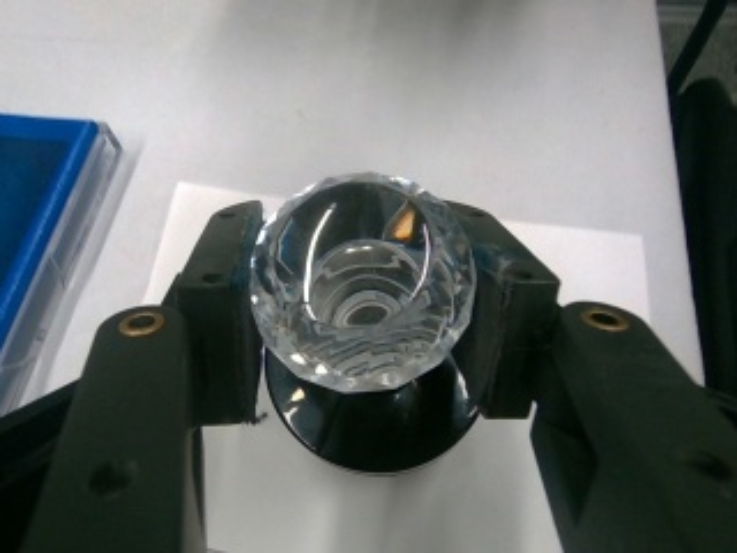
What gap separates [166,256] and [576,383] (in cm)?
12.8

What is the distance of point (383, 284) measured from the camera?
0.088 meters

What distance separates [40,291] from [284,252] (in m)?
0.101

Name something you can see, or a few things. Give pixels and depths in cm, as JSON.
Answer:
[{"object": "white paper sheet", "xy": [581, 261], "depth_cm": 15.5}]

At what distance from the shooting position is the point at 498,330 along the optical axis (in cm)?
8.4

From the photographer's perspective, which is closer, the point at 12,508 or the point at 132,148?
the point at 12,508

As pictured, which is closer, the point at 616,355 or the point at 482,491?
the point at 616,355

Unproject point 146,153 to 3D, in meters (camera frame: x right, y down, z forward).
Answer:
(-0.080, -0.045, 0.174)

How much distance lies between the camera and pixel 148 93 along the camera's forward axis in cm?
18.6

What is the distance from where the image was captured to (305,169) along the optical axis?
0.170m

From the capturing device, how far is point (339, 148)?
0.568 feet

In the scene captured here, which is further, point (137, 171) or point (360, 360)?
point (137, 171)

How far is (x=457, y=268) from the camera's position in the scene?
86 millimetres

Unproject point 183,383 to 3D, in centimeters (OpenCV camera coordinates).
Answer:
(-2.4, 1.4, 6.3)

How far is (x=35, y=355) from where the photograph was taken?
14.2 cm

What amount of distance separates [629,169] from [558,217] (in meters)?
0.031

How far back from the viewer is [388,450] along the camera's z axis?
9.9 centimetres

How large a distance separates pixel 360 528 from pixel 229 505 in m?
0.034
